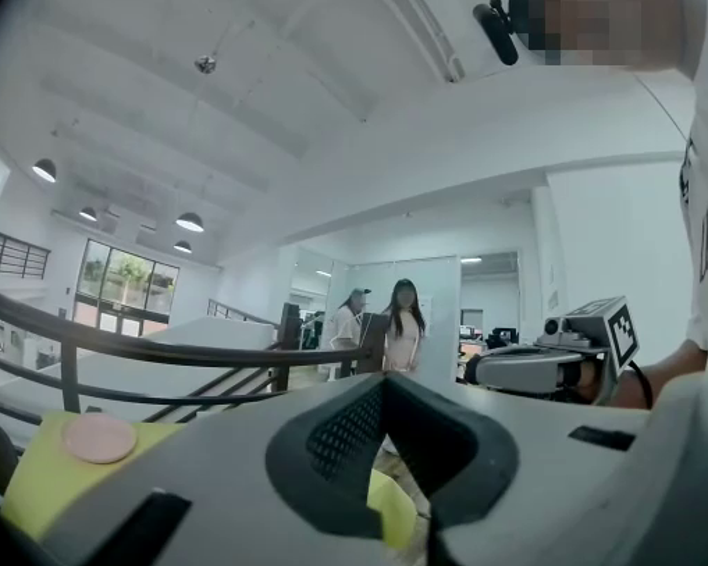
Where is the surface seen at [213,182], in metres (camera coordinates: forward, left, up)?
(4.242, 3.376, 2.240)

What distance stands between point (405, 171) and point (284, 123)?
2.40 metres

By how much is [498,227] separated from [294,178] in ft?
11.51

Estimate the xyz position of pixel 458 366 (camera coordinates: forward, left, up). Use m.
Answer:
(3.149, -1.702, -1.447)

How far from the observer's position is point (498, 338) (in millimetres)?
4931

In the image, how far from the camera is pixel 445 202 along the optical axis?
4.928 ft

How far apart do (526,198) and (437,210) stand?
1587 mm

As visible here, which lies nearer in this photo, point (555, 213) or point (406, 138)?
point (555, 213)

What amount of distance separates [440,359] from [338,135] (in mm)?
3831

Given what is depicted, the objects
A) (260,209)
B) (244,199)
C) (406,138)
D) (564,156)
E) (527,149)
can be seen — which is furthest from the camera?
(244,199)

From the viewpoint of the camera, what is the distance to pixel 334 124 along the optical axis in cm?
262.1

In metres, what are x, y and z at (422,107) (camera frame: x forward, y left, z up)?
(1.629, -0.639, 1.789)

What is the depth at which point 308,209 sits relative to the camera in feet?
8.81

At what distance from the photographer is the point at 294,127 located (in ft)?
9.07

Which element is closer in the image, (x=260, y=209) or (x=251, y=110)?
(x=251, y=110)

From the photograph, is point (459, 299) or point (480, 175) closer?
point (480, 175)

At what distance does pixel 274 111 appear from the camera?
2.48 m

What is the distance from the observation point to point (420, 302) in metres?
3.60

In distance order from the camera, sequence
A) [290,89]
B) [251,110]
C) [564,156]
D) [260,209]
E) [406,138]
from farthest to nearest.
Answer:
[260,209] → [251,110] → [290,89] → [406,138] → [564,156]

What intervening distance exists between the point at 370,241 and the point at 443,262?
182.8 centimetres

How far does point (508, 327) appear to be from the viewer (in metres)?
5.06

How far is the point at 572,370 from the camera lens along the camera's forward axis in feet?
0.38

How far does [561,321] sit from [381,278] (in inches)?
164.23
